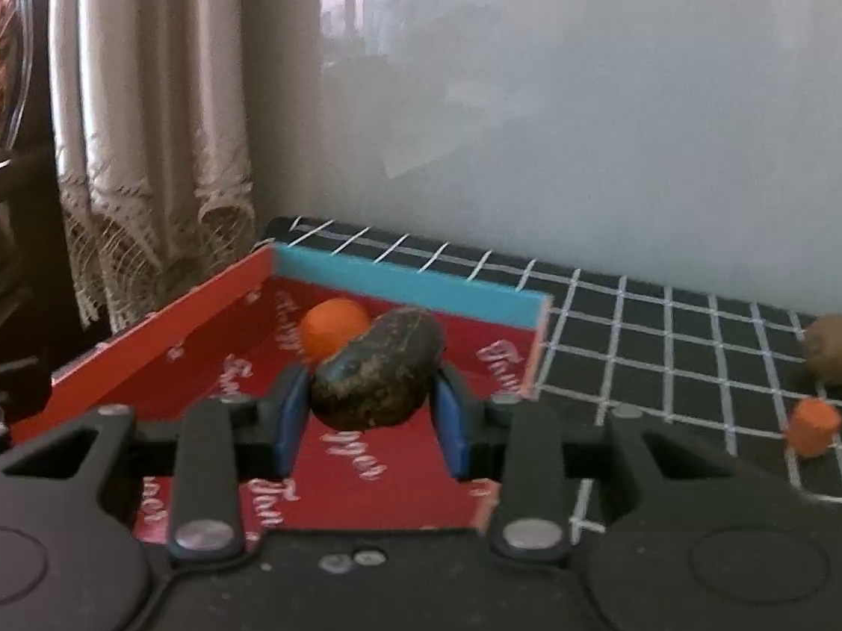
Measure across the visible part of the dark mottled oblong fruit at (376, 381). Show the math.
True span: about 3.7 cm
Edges: (324, 424), (441, 329)
Apparent span = sqrt((441 - 324)^2 + (424 - 329)^2) = 151 px
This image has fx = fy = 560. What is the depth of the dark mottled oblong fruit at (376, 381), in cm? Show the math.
Depth = focal length * true span / apparent span = 560 * 3.7 / 151 = 13.7 cm
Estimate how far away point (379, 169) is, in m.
0.541
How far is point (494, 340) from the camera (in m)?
0.292
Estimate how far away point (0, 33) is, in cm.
55.5
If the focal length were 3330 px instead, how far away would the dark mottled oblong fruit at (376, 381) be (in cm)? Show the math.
Depth = focal length * true span / apparent span = 3330 * 3.7 / 151 = 81.6 cm
